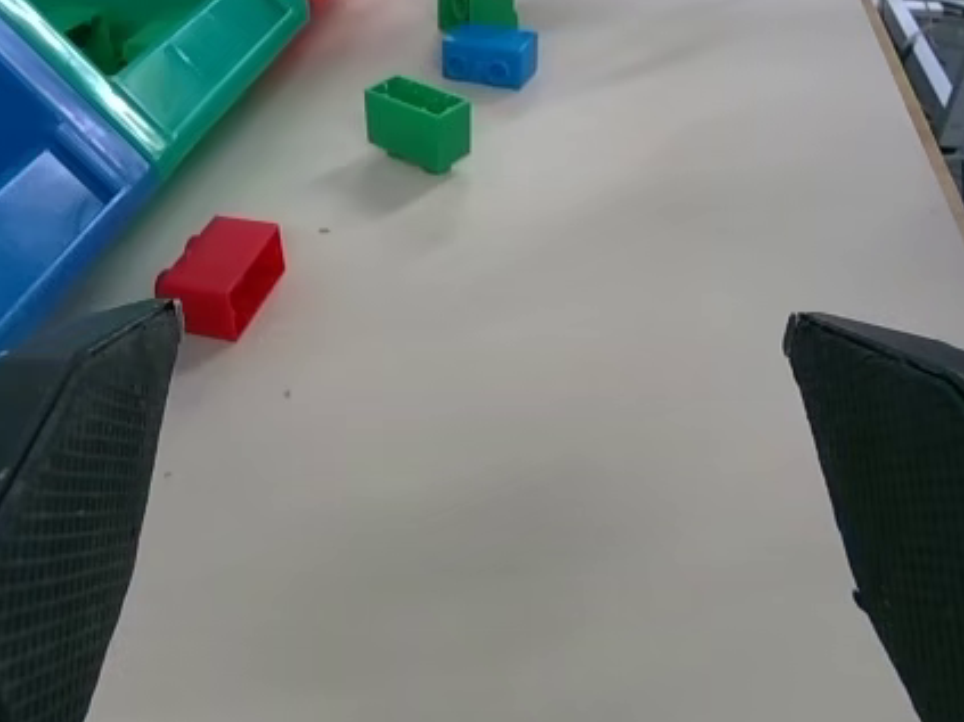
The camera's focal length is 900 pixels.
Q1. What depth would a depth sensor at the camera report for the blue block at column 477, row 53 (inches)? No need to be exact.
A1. about 13 inches

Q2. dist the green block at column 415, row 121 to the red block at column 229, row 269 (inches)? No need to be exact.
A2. about 3 inches

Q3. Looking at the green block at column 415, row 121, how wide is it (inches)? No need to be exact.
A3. about 1 inch

